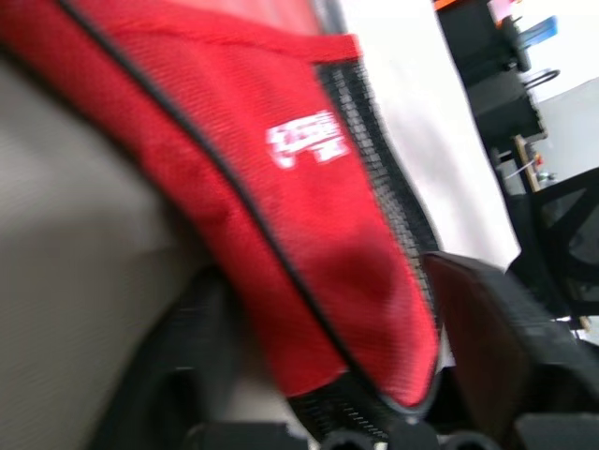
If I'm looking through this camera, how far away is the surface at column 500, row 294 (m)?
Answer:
0.074 m
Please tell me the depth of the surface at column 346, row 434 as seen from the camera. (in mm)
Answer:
61 mm
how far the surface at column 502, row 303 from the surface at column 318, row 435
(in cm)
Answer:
5.5 cm
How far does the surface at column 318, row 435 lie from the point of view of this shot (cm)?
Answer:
9.2 cm
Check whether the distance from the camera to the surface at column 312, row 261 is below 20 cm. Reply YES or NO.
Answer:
YES
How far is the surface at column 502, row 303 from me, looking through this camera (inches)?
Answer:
2.8 in
